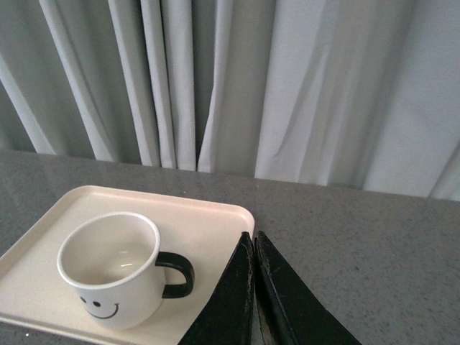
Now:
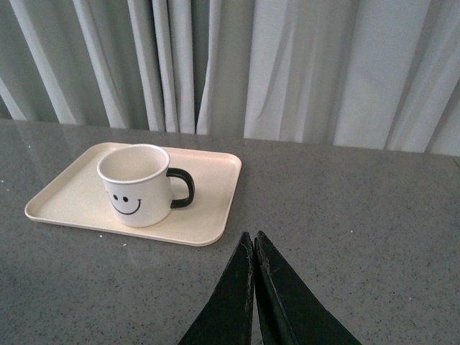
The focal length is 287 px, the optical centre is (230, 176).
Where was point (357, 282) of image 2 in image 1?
out of view
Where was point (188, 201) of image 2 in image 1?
[186, 290]
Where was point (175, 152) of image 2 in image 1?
[170, 200]
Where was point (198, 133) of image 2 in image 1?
[200, 170]
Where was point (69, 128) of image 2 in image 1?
[46, 160]
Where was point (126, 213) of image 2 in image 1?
[100, 317]
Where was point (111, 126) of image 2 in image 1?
[97, 157]
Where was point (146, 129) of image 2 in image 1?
[137, 163]
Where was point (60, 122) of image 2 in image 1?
[37, 151]
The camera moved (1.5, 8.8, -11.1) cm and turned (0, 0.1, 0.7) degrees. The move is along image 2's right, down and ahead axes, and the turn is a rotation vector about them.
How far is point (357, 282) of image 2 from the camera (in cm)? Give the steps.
Match in image 1: out of view, so can't triangulate
Depth by eye ≈ 33.7 cm
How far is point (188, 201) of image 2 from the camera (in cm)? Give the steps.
Match in image 1: (186, 290)
Lens distortion: small
With the camera's turn undone = (186, 290) rotated by (0, -0.1, -0.7) degrees = (187, 291)
Parallax in y = 291 - 201 = 90 px
Pixels from centre = 291 - 176 = 115 px
Depth = (focal length * move down - pixels from centre * move ahead) / parallax = (287 * 8.8 - 115 * (-11.1)) / 90 = (2525.6 - (-1276.5)) / 90 = 3802.1 / 90 = 42.2 cm
